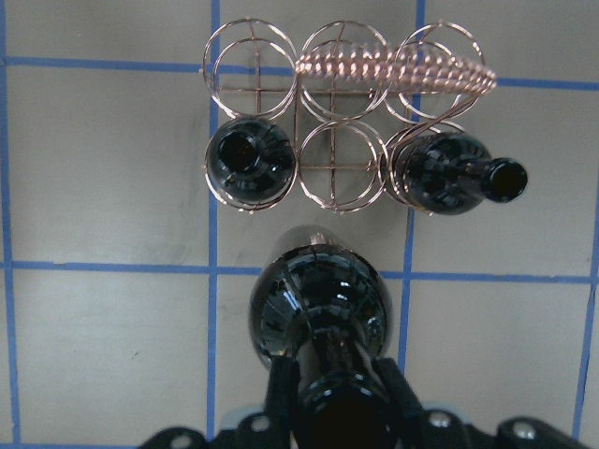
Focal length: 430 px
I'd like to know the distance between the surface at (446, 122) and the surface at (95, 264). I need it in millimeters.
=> approx 455 millimeters
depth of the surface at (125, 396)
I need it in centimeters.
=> Estimated at 54.5 centimeters.
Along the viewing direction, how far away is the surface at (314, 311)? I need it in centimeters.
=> The camera is 19.4 centimeters from the surface at (314, 311).
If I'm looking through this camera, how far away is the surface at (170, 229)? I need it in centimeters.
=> I'd say 52.2 centimeters.
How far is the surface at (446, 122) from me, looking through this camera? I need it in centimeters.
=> The surface at (446, 122) sits about 51.4 centimeters away.
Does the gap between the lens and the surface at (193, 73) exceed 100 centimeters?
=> No.
